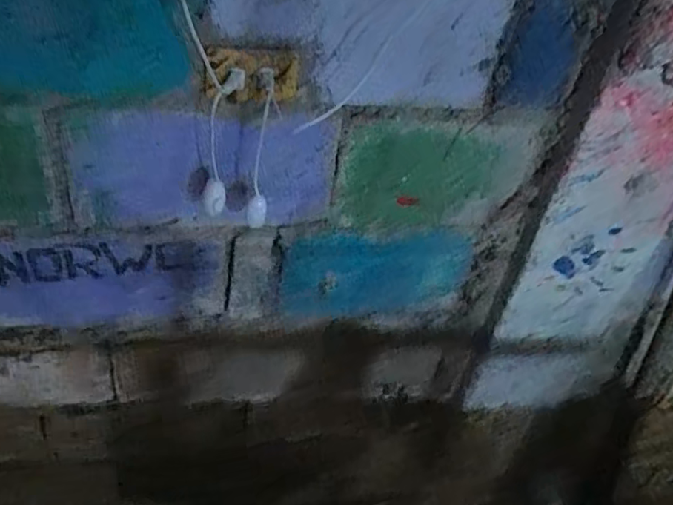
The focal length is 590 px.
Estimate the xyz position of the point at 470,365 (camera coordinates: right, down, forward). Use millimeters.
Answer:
(277, 235, 1242)

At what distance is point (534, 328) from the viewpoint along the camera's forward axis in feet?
3.766

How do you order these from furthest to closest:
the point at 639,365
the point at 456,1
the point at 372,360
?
the point at 639,365
the point at 372,360
the point at 456,1

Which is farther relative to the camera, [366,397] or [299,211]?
[366,397]

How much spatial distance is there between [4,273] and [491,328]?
2.896 ft

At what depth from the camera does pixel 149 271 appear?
95.0 centimetres

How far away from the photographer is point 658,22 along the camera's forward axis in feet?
2.564

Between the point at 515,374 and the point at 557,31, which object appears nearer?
the point at 557,31

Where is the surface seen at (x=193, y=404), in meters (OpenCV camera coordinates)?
(-0.293, 0.311, 1.183)

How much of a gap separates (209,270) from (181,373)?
0.880 ft

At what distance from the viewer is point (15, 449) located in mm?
1142

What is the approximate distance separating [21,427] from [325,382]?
0.610 m

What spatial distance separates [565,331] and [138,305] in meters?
0.805

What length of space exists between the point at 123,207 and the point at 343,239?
1.205 feet

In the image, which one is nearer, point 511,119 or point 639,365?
point 511,119

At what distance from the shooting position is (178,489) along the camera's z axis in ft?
4.425

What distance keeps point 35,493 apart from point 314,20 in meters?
1.144

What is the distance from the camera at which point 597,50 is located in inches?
33.79

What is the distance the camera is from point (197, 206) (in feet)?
2.902

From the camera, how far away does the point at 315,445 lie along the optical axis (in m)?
1.353

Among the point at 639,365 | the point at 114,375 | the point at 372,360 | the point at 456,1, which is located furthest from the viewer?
the point at 639,365

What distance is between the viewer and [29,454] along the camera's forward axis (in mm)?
1165

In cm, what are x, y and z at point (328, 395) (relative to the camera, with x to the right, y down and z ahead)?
(-1.8, 30.9, 126.6)
